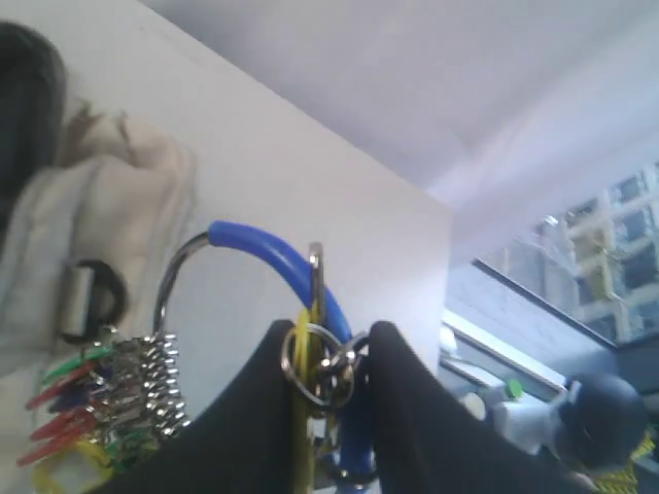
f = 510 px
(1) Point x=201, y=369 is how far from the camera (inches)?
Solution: 18.5 inches
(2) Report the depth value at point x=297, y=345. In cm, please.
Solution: 10.2 centimetres
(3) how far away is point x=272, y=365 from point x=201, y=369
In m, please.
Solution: 0.407 metres
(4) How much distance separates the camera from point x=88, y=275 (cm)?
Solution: 30.4 centimetres
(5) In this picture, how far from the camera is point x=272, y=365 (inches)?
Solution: 3.7 inches
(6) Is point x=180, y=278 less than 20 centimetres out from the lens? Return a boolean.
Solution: false
